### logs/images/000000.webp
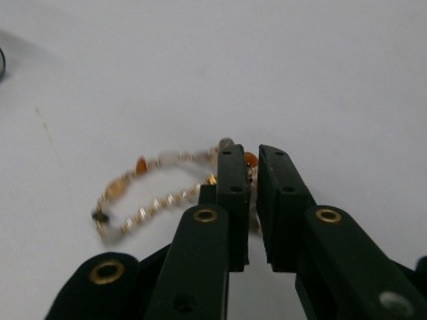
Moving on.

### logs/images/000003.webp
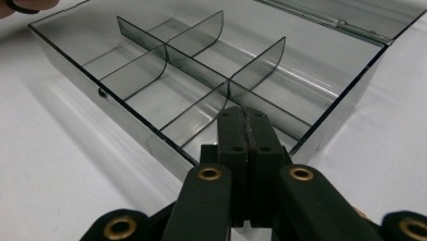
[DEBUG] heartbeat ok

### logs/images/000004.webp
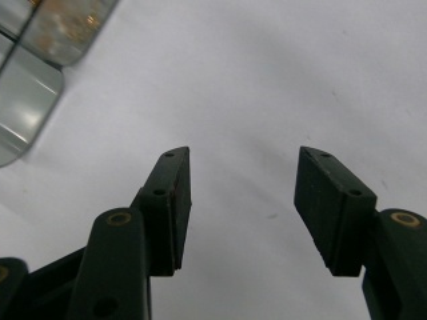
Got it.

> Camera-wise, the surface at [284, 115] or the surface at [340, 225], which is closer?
The surface at [340, 225].
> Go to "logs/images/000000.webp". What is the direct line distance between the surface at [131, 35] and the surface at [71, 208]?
Approx. 125 millimeters.
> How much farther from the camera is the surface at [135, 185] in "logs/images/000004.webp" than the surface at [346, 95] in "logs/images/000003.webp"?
41 millimeters.
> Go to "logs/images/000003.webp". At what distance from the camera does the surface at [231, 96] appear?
Approx. 170 millimeters.
